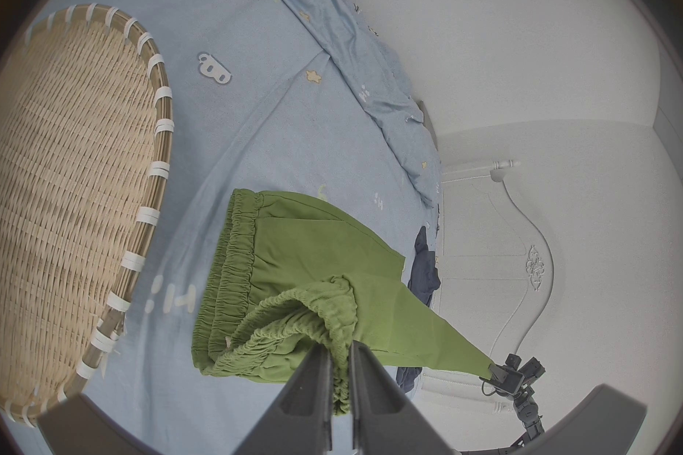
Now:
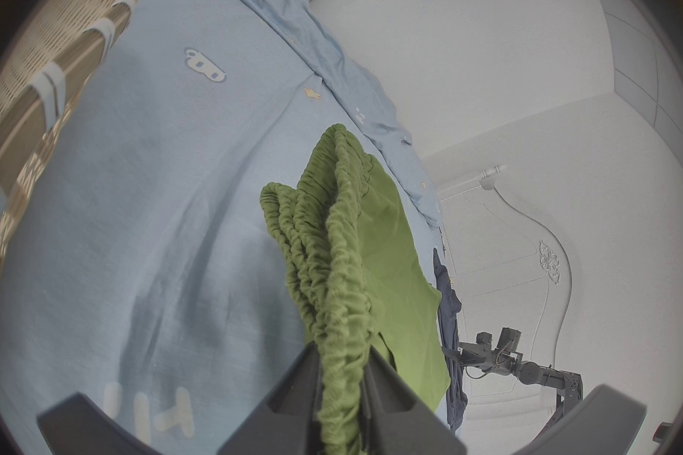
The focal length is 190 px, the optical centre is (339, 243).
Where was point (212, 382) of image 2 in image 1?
[209, 286]
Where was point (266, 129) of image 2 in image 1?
[261, 122]
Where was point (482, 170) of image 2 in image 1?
[495, 161]
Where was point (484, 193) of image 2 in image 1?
[490, 184]
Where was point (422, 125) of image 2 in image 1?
[446, 102]
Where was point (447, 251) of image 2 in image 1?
[440, 231]
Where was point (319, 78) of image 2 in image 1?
[327, 55]
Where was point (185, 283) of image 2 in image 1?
[201, 232]
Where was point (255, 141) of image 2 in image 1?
[250, 135]
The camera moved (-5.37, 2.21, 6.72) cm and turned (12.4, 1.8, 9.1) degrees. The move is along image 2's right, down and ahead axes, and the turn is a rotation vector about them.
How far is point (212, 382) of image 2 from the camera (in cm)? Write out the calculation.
Match in image 1: (209, 286)
Lens distortion: too large to triangulate
Estimated depth ≈ 7.0 cm
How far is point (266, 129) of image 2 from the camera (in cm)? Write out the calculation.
Match in image 1: (261, 122)
Lens distortion: too large to triangulate
Estimated depth ≈ 15.6 cm
